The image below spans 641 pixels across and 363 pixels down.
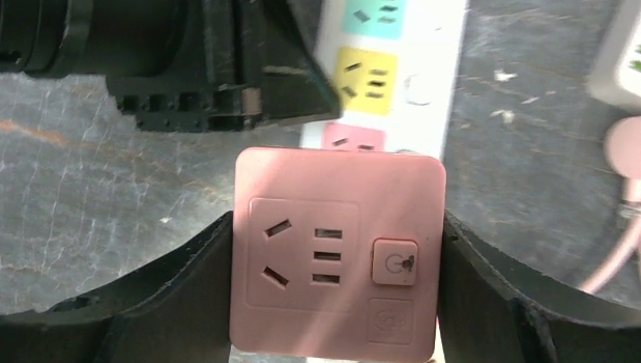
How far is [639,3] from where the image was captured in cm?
24.1

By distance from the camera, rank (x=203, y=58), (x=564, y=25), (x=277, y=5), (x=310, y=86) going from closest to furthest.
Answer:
(x=203, y=58), (x=277, y=5), (x=310, y=86), (x=564, y=25)

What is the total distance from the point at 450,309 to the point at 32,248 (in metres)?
0.276

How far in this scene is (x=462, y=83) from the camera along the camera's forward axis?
27.0 cm

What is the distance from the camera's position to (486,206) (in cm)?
27.3

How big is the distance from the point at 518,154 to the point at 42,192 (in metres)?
0.298

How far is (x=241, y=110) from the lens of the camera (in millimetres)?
157

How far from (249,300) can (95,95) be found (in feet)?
0.710

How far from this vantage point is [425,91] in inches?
9.51

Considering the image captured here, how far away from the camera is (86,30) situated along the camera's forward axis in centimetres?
13.1

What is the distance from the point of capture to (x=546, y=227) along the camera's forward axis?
0.889 feet

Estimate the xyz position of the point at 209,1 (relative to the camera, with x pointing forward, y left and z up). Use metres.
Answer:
(0.147, 0.036, 0.059)

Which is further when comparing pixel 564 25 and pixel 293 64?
pixel 564 25

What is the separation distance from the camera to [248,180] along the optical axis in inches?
4.88

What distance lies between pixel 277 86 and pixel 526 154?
0.165m

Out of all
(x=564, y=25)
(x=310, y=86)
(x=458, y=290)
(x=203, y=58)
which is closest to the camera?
(x=458, y=290)

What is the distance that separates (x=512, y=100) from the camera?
0.269 meters

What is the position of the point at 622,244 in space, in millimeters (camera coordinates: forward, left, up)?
(250, -175, -36)

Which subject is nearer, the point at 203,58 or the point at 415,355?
the point at 415,355

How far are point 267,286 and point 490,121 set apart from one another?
19.9 centimetres

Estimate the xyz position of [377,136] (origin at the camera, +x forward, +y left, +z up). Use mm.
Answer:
(244, -32, 25)

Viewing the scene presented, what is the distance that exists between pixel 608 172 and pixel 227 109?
0.239 meters

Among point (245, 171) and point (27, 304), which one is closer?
point (245, 171)
